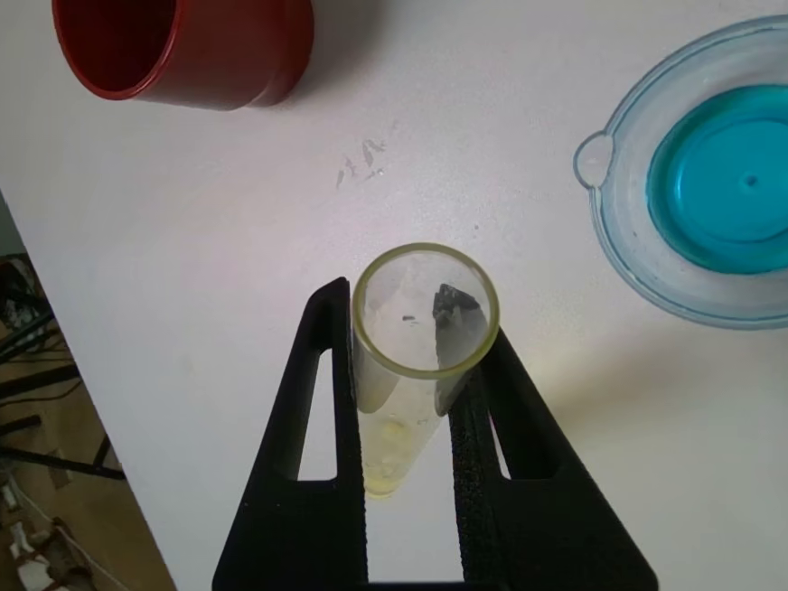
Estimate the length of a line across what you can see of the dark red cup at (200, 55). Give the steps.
True size ≈ 11.0 cm
Edges: (64, 55), (310, 55)
Size in the image = 310 − 64 = 246 px
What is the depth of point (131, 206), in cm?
38.6
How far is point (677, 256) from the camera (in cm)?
21.3
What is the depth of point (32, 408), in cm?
207.2
